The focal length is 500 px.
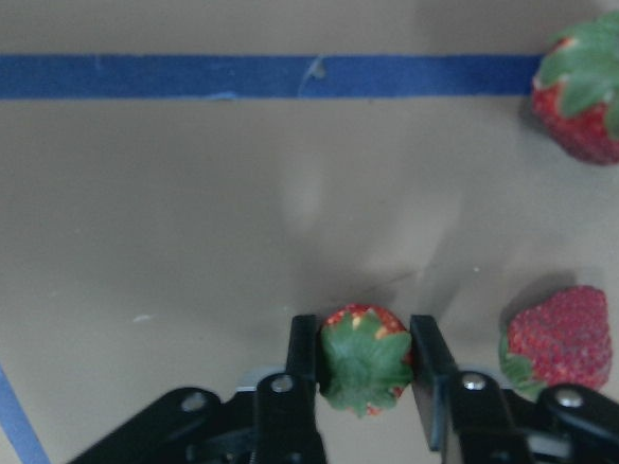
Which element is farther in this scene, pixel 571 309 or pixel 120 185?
pixel 571 309

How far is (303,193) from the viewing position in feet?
0.421

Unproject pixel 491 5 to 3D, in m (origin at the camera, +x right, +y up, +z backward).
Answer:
(0.039, 0.049, -0.105)

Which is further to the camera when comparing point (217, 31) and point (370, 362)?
point (370, 362)

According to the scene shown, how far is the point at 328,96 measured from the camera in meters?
0.114

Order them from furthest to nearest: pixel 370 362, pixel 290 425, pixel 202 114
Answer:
pixel 370 362 → pixel 202 114 → pixel 290 425

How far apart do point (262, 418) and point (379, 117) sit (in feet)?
0.236

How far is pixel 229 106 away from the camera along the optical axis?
113 millimetres

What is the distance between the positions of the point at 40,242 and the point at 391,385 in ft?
0.328

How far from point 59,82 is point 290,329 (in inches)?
3.40

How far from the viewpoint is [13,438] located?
6.99 inches

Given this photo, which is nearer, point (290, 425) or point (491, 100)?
point (290, 425)

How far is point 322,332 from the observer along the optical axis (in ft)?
0.475

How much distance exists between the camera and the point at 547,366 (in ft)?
0.470

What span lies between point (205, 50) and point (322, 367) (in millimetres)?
88

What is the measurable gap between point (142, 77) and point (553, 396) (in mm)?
112

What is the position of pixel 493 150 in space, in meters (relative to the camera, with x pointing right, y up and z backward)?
(0.047, 0.021, -0.126)

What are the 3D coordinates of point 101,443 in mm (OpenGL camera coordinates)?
(-39, -40, -95)

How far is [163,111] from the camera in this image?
11.3 cm

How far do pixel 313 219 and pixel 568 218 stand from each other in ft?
0.245

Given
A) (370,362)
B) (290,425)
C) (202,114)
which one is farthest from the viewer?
(370,362)

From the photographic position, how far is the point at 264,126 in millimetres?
117

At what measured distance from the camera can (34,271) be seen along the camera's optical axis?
13.6cm
